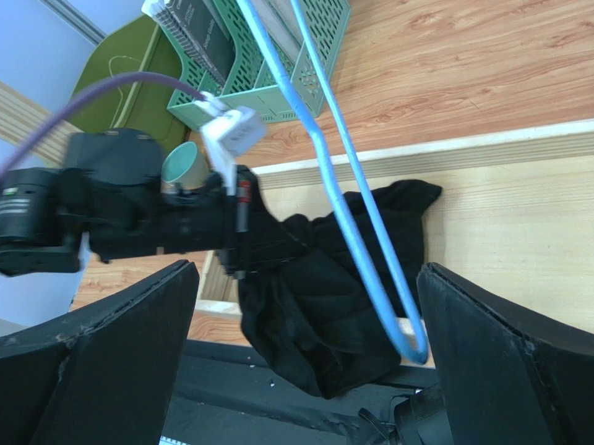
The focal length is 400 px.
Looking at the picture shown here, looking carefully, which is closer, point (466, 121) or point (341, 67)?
point (466, 121)

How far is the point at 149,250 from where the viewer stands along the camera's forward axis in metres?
0.340

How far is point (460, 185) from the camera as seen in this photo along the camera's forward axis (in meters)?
0.495

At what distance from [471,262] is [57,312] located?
2.962 ft

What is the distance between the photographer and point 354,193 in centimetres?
55.0

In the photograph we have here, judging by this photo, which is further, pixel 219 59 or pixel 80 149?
pixel 219 59

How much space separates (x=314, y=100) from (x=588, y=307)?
49.5 cm

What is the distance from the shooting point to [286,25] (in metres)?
0.672

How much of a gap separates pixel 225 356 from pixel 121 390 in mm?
530

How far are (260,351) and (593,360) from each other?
0.424 meters

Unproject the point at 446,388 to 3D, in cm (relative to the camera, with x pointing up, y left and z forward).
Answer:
(-4.8, -4.4, 11.5)

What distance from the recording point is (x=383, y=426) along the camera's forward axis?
0.418 m

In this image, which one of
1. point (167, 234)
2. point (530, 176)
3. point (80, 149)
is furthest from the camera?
point (530, 176)

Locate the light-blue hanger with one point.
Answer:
[317, 144]

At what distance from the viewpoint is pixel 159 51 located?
0.814 metres

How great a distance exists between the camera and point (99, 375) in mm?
83

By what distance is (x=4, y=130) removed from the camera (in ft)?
1.249

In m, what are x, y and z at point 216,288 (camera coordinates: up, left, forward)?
(-0.103, 0.123, 0.619)
